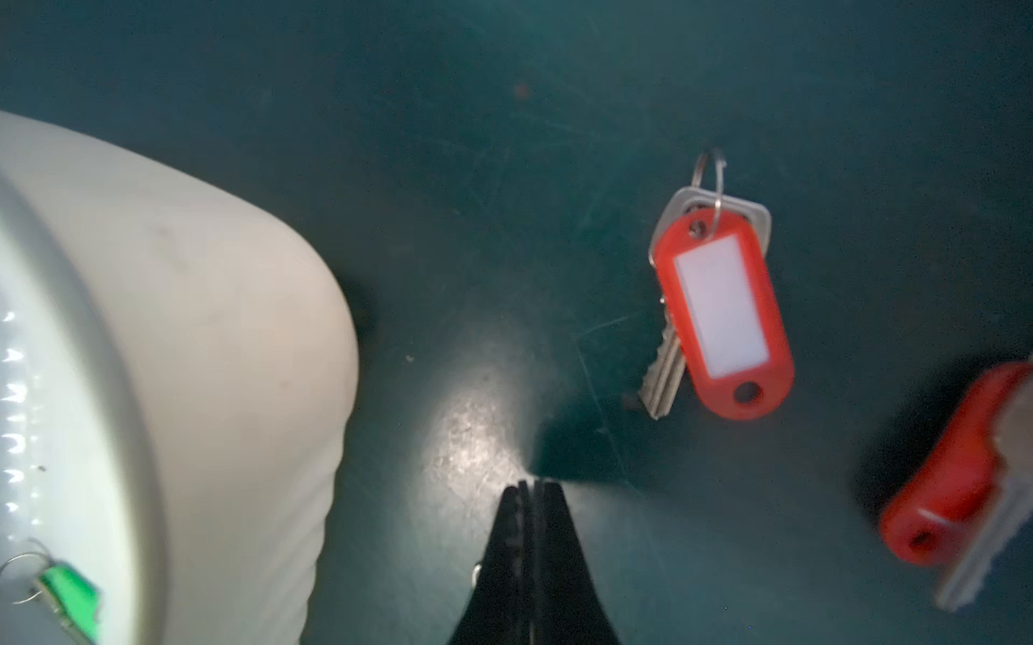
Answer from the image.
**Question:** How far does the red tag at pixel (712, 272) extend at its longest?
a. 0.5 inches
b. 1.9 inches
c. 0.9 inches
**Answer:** b.

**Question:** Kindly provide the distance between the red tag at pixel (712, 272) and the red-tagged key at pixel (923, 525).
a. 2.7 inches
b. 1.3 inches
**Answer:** a.

